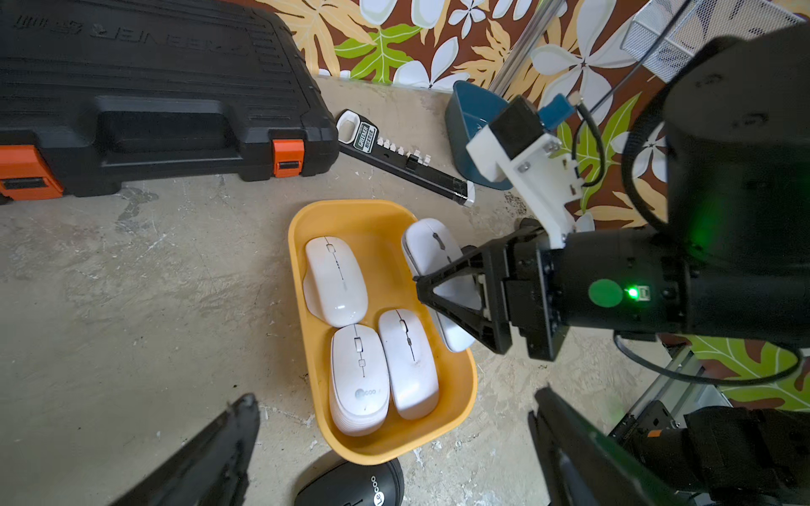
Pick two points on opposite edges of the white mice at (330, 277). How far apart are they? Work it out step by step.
Actual size ≈ 10.6 cm
Edges: (319, 237), (345, 326)
Size in the image = √((345 - 319)² + (326 - 237)²) = 93 px
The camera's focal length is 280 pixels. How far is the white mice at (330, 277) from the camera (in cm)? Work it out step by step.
Distance from the camera = focal length · actual size / size in the image = 280 · 10.6 / 93 = 31.9 cm
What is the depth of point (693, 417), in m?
0.339
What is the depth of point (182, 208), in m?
0.324
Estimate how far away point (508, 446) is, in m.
0.336
